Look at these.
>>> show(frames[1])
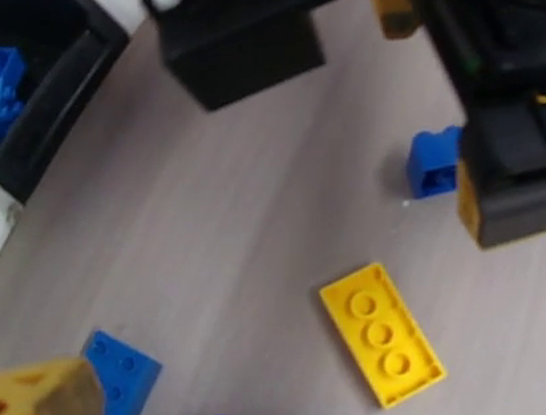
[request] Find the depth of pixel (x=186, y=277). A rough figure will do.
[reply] Approximately 28 cm
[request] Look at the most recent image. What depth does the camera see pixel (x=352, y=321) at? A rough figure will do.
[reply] Approximately 25 cm
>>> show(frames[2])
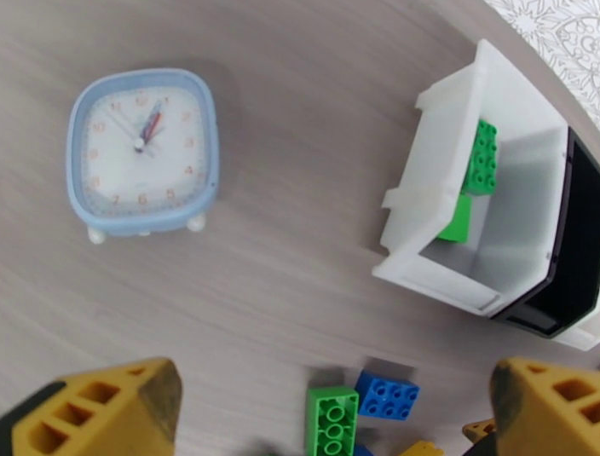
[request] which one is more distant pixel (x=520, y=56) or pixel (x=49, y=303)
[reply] Pixel (x=520, y=56)
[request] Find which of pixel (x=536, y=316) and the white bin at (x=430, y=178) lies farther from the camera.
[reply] Pixel (x=536, y=316)
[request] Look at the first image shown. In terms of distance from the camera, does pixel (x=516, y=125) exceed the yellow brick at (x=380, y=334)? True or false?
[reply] False
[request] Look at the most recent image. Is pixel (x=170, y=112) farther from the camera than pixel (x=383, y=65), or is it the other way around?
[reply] Pixel (x=383, y=65)
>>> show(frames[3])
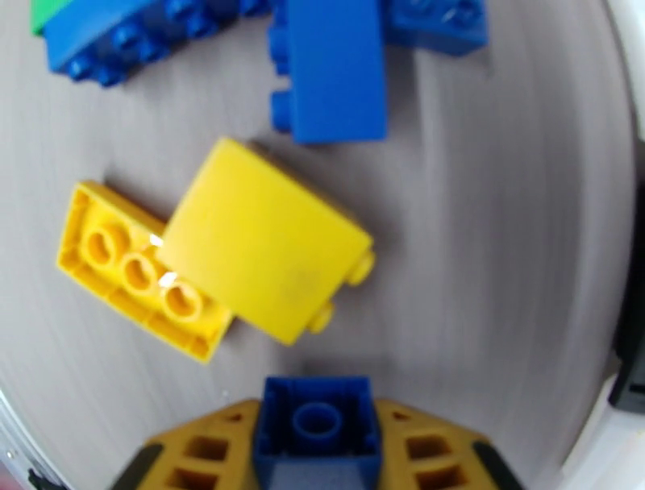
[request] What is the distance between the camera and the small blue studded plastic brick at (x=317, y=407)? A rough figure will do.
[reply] Approximately 8 cm
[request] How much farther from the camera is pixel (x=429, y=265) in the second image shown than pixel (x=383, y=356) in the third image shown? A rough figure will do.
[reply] 11 cm
